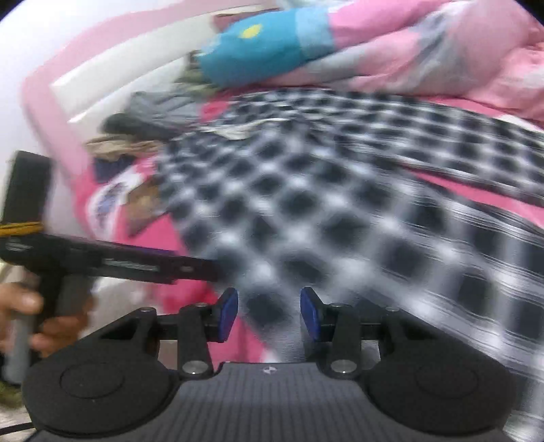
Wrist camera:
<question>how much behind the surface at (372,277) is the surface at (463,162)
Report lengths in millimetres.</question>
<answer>about 52 mm</answer>
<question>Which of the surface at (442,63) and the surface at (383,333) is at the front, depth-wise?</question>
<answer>the surface at (383,333)</answer>
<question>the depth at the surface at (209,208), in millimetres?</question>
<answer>about 295 mm</answer>
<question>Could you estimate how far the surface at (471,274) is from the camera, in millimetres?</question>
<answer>about 154 mm</answer>
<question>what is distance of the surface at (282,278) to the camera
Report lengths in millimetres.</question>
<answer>about 212 mm</answer>
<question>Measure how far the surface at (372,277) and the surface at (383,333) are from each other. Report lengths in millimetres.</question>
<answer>about 113 mm</answer>
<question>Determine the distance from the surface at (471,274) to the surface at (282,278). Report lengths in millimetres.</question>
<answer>about 163 mm</answer>
